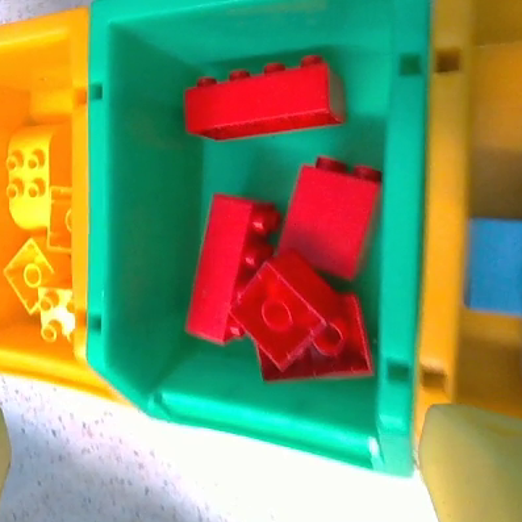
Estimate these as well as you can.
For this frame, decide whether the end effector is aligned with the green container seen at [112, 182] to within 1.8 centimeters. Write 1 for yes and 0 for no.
0

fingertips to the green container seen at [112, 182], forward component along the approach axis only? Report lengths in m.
0.116

